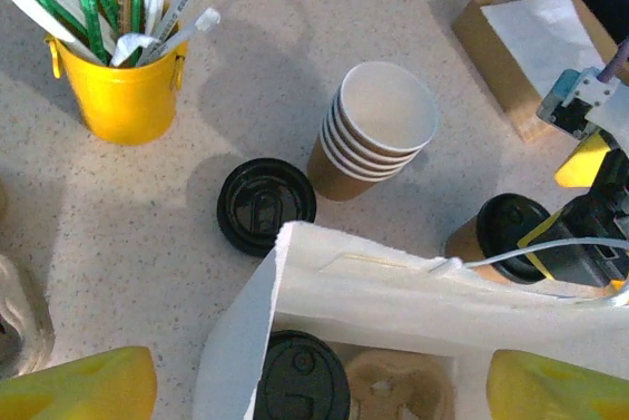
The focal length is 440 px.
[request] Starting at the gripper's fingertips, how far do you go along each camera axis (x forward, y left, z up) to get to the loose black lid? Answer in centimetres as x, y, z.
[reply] (32.2, 4.9, 4.2)
